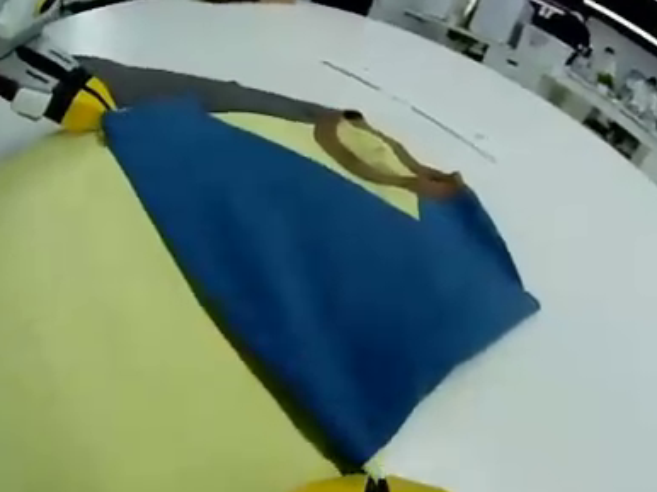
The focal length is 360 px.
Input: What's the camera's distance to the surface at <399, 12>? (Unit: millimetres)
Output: 2258
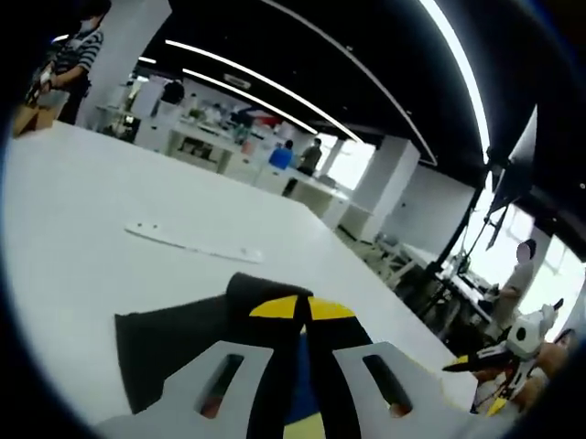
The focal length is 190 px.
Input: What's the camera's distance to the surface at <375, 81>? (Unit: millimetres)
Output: 2365
